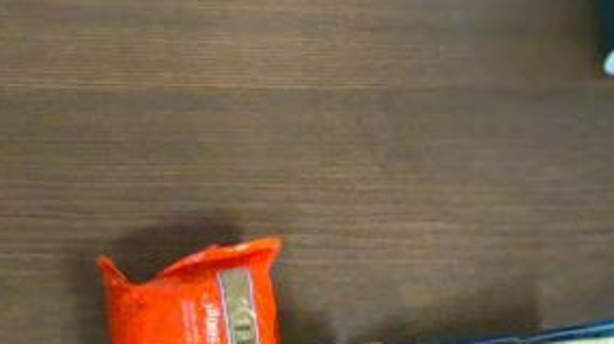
Question: The spot at pixel (x=194, y=222) — depth?
Answer: The range from the camera to the spot at pixel (x=194, y=222) is 379 mm.

Question: Camera-to-spot at pixel (x=126, y=59) range?
Answer: The range from the camera to the spot at pixel (x=126, y=59) is 399 mm.

Question: Please compute the straight-line distance between the spot at pixel (x=126, y=59) and the spot at pixel (x=515, y=155).
Answer: distance from the spot at pixel (x=126, y=59) to the spot at pixel (x=515, y=155) is roughly 236 mm

Question: What is the distance between the camera and the spot at pixel (x=515, y=155)?
Answer: Measured from the camera, the spot at pixel (x=515, y=155) is 445 mm away.

Question: How far is the spot at pixel (x=421, y=342) from where the picture was taken?
Answer: The spot at pixel (x=421, y=342) appears at a camera distance of 391 mm.

Question: Estimate the camera's range to the spot at pixel (x=567, y=306).
Answer: From where the picture was taken, the spot at pixel (x=567, y=306) is about 422 mm away.

